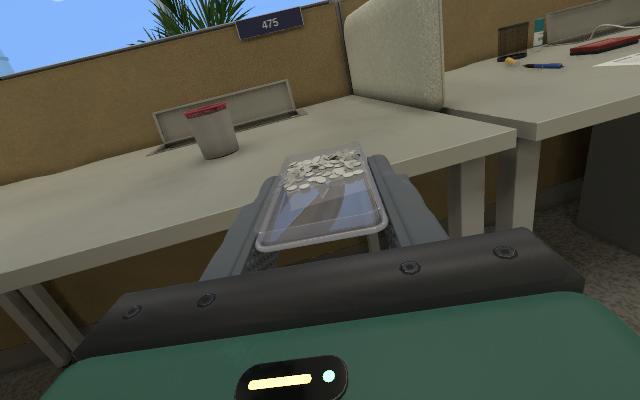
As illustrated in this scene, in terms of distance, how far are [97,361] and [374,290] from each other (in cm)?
6.1

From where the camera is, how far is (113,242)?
0.332 m

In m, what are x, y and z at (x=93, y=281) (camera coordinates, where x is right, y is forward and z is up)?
(-0.899, 1.159, -0.324)

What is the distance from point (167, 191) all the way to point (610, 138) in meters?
1.418

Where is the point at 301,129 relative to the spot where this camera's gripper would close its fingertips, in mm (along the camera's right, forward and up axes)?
(-48, 492, 153)

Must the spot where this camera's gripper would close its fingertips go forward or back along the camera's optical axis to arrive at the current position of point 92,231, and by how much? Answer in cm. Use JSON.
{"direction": "forward", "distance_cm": 19.2}

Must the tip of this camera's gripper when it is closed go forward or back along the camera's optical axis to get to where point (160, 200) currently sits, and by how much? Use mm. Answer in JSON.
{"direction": "forward", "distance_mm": 246}

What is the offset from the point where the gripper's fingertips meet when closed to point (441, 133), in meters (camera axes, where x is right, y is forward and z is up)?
(0.169, 0.232, 0.084)

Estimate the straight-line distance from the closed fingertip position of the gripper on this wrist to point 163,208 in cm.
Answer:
30.3

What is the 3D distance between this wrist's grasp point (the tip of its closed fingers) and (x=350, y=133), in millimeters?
373

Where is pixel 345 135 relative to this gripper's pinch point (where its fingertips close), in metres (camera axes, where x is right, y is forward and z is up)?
(0.042, 0.347, 0.107)

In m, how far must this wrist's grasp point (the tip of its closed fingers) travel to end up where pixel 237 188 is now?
0.246

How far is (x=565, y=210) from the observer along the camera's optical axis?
138.7 centimetres

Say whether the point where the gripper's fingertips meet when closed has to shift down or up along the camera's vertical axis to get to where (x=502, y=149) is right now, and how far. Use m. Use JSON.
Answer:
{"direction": "up", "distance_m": 0.054}

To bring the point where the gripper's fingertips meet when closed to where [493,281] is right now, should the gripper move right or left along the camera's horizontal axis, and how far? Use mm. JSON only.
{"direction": "right", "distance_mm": 30}

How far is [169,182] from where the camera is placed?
1.685ft

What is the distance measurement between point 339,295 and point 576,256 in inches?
57.48

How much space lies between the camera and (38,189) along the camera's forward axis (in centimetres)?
74.7

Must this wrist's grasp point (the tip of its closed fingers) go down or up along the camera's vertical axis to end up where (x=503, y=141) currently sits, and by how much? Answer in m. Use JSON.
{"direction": "up", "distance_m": 0.064}

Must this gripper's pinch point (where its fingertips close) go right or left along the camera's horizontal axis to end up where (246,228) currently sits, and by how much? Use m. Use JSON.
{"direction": "left", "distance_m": 0.036}
